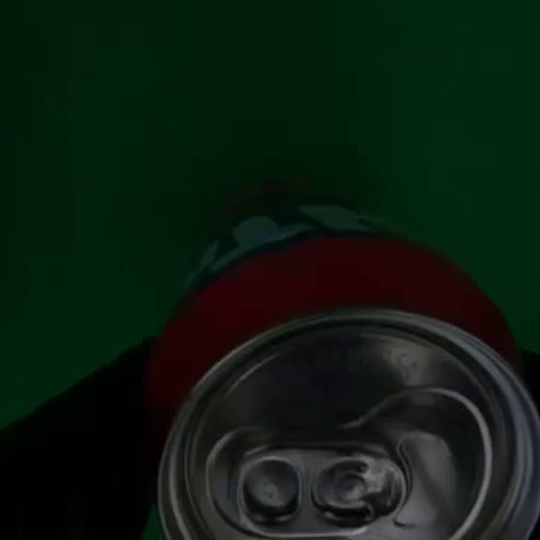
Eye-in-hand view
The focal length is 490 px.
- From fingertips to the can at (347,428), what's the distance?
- Close to 1.5 in.
